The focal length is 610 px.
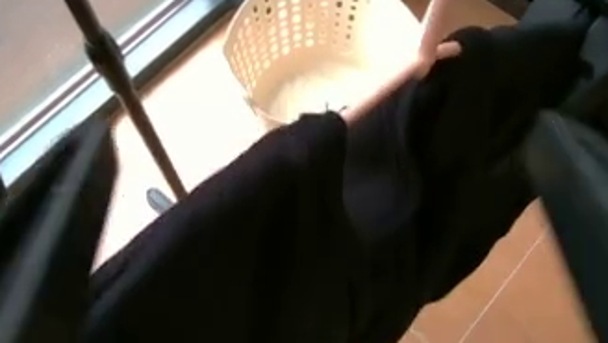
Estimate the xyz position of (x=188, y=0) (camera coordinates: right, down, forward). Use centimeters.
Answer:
(-31.6, -46.3, 160.4)

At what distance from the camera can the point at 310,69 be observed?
1.521 meters

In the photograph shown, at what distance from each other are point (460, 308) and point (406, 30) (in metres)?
0.608

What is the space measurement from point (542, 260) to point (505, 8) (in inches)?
27.29

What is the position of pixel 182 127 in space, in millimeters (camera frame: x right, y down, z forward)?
(-310, -115, 1512)

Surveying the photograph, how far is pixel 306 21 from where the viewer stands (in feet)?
4.621

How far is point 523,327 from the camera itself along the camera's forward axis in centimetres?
129.7

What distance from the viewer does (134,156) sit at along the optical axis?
1.471m

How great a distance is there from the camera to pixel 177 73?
5.190 ft

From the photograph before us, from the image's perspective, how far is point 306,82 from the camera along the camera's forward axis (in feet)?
4.984

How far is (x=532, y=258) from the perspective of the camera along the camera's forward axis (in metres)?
1.358

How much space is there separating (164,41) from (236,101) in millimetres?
250

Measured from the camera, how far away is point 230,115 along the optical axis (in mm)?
1521

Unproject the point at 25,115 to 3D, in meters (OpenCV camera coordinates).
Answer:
(-0.700, -0.141, 1.471)

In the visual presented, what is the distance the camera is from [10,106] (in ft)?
4.700
